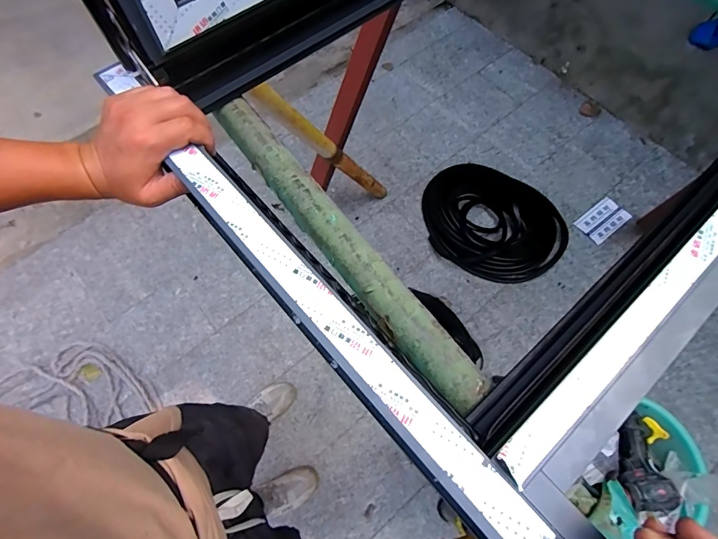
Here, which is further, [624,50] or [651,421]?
[624,50]

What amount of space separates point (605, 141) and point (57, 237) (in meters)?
2.539

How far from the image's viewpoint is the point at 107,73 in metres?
0.472

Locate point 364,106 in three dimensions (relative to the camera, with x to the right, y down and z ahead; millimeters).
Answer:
(29, -806, 2002)

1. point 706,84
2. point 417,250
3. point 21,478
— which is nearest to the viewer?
point 21,478

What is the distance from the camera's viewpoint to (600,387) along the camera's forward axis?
12.79 inches

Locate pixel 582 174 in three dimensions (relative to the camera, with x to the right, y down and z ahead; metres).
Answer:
(1.038, -0.441, 1.885)

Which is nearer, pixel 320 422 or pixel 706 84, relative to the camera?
pixel 320 422

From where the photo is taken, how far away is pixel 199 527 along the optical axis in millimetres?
414

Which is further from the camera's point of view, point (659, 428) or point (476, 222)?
point (476, 222)

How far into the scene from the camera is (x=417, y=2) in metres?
2.338

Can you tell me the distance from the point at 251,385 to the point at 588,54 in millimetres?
2318

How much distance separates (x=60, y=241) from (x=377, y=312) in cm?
181.6

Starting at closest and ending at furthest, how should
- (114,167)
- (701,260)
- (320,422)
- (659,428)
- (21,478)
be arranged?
(21,478), (701,260), (114,167), (659,428), (320,422)

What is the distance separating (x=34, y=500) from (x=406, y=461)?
4.164 ft

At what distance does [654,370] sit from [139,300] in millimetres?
1714

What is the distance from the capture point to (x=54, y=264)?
1.687 metres

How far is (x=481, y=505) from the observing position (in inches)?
11.50

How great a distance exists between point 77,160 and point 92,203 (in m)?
1.722

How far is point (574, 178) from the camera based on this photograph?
1.871 m

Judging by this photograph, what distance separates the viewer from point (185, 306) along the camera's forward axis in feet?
5.241

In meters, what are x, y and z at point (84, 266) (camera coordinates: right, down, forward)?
(-1.142, -0.012, 1.687)

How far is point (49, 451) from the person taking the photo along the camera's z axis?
310 mm
